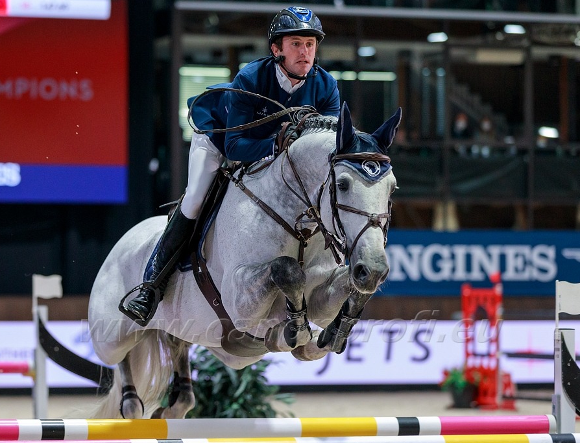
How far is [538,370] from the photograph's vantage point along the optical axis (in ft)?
62.0

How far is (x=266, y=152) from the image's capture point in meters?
6.78

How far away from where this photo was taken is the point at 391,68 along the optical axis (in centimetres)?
2309

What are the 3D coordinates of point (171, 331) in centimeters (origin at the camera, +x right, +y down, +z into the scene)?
(-56, 52, 789)

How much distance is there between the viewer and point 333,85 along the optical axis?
286 inches

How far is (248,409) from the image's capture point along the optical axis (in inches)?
375

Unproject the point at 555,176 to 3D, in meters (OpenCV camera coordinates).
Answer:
(3.64, -0.62, 23.05)

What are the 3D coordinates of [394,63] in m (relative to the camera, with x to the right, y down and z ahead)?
(1.43, -2.18, 23.14)

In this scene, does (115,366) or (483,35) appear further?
(483,35)

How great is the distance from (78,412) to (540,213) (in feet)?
53.0

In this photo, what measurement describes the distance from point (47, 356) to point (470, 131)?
550 inches

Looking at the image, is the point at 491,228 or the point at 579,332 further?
the point at 491,228

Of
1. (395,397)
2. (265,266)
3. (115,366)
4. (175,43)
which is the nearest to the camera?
(265,266)

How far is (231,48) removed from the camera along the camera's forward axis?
72.4 ft

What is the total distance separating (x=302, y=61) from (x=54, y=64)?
529 inches

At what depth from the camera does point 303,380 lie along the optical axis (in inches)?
730

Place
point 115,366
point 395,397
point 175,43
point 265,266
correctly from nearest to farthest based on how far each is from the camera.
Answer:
point 265,266 → point 115,366 → point 395,397 → point 175,43

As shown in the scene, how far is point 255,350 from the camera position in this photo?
282 inches

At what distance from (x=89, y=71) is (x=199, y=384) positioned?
35.6 feet

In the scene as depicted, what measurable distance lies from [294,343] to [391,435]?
52.0 inches

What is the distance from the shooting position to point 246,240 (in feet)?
22.2

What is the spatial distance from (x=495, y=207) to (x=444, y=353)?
18.5 feet
